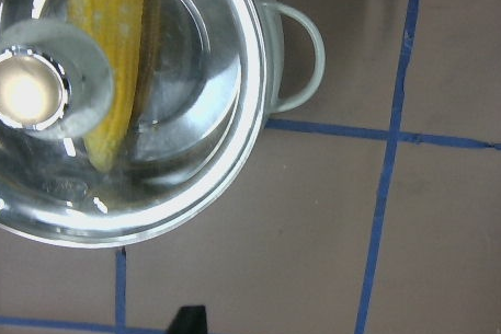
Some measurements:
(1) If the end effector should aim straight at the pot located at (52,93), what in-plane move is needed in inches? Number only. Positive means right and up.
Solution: (-5.8, +2.5)
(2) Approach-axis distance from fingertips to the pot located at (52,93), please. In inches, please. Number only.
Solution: 4.1
